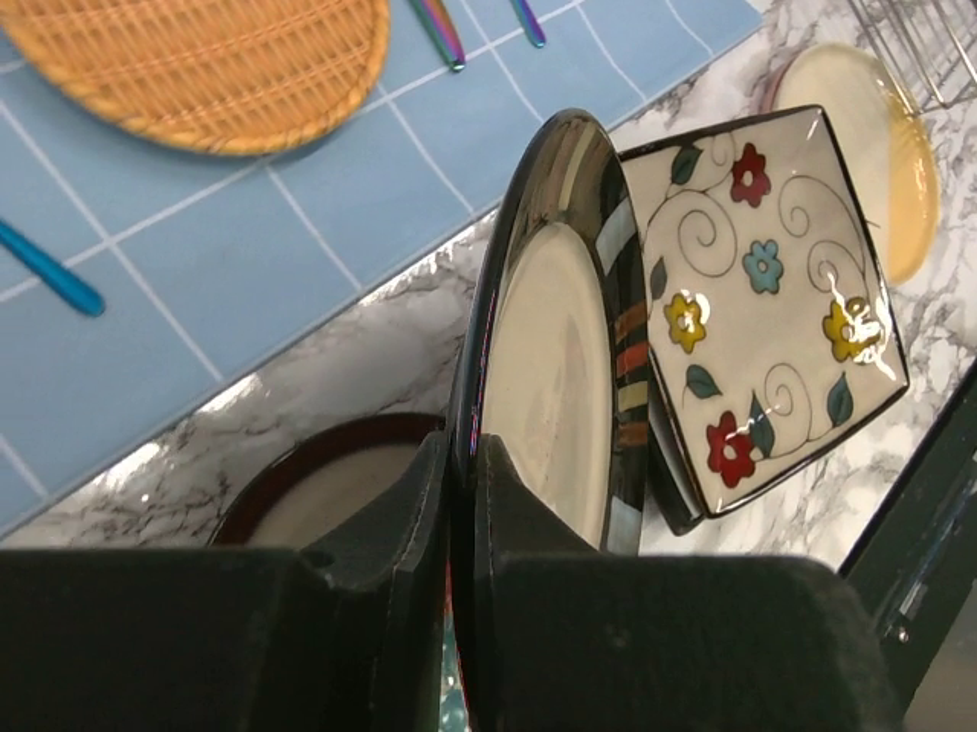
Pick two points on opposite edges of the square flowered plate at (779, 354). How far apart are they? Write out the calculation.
True span ≈ 21.2 cm
Edges: (699, 131), (792, 471)
Apparent span = √((792 − 699)² + (471 − 131)²) = 352 px
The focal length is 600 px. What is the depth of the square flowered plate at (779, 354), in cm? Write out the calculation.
Depth = focal length × true span / apparent span = 600 × 21.2 / 352 = 36.1 cm
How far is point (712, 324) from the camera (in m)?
0.358
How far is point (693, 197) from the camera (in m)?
0.358
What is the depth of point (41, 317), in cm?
25.7
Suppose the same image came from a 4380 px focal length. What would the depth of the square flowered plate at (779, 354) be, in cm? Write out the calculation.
Depth = focal length × true span / apparent span = 4380 × 21.2 / 352 = 263.8 cm
